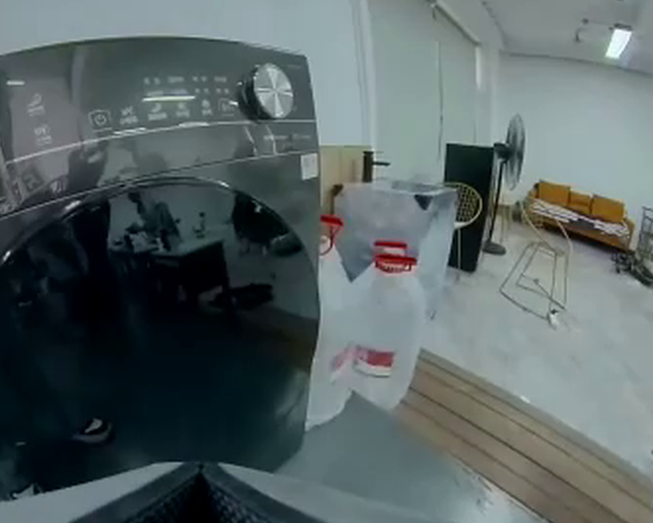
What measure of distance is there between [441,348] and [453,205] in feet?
2.497

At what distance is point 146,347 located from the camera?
261 mm

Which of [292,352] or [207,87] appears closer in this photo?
[207,87]

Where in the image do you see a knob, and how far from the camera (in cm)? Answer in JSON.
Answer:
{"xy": [268, 93], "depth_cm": 31.8}

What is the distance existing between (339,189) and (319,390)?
1.222 metres

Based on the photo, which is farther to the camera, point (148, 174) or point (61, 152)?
point (148, 174)

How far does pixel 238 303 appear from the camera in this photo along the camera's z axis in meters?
0.356

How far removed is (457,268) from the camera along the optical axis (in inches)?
108.33

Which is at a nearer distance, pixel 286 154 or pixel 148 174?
pixel 148 174

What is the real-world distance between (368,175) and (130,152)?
5.480 feet

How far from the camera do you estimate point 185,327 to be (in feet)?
0.980

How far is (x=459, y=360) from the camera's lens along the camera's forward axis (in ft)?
5.141

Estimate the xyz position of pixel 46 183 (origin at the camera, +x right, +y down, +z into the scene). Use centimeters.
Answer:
(-21.3, -7.6, 16.5)

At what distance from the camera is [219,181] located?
0.302m

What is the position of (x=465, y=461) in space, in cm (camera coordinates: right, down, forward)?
(45.3, 54.9, 78.6)

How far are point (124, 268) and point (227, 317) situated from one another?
5.81 inches

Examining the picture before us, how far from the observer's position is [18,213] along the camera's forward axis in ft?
0.491

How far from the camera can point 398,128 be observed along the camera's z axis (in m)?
2.482
